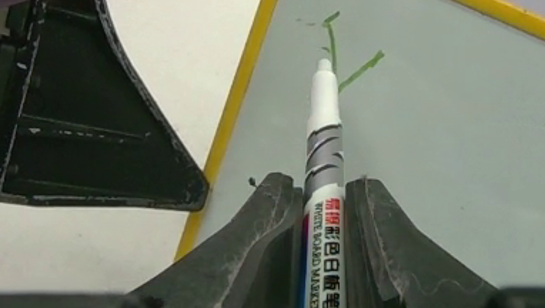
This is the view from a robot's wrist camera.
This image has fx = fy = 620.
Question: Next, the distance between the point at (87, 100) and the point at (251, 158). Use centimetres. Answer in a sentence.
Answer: The Euclidean distance from the point at (87, 100) to the point at (251, 158) measures 6.3 cm.

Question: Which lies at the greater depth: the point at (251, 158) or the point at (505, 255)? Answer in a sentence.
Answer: Looking at the point at (251, 158) and the point at (505, 255), the one further back is the point at (251, 158).

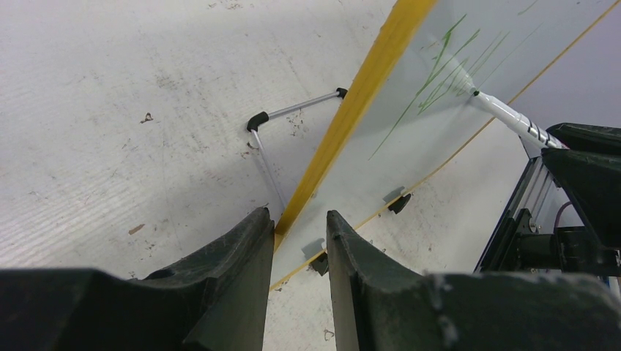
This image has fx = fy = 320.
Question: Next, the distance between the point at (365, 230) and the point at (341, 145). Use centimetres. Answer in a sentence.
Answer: The Euclidean distance from the point at (365, 230) to the point at (341, 145) measures 29.4 cm.

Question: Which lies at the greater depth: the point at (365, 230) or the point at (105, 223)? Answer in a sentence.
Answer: Looking at the point at (365, 230) and the point at (105, 223), the one further back is the point at (365, 230).

